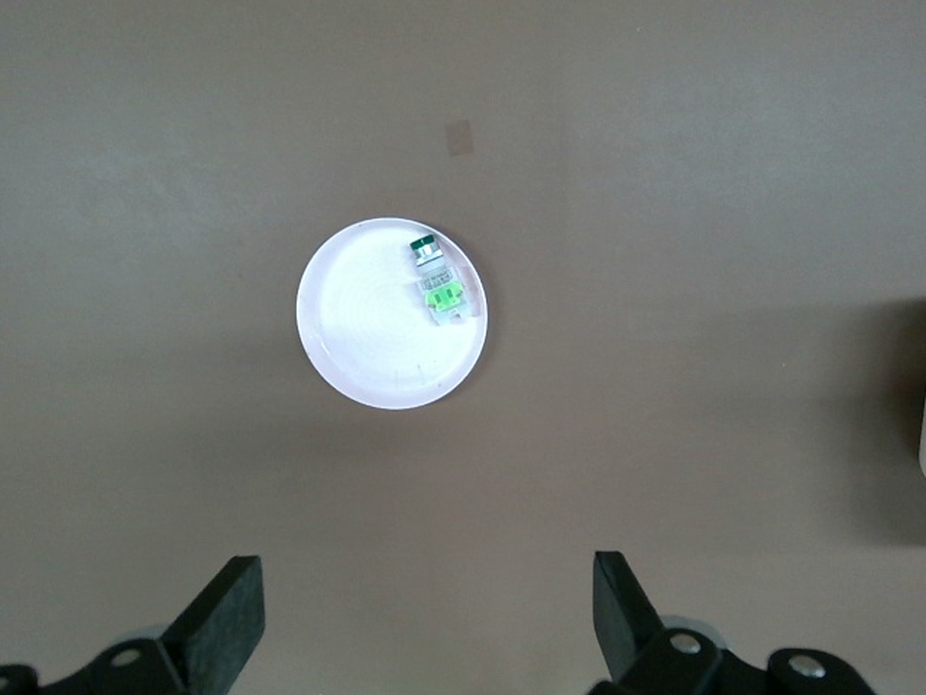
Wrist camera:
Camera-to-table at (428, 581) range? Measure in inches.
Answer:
around 24.3 in
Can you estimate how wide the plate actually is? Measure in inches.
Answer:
around 7.3 in
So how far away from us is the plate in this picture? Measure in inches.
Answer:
around 22.1 in
